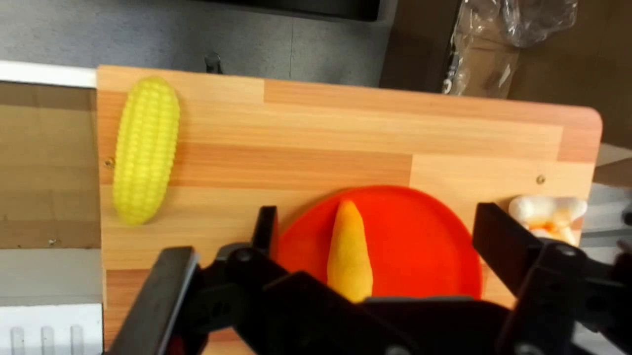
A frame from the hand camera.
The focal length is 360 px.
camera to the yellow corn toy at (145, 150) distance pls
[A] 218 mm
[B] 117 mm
A

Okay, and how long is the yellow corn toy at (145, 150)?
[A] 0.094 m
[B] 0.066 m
A

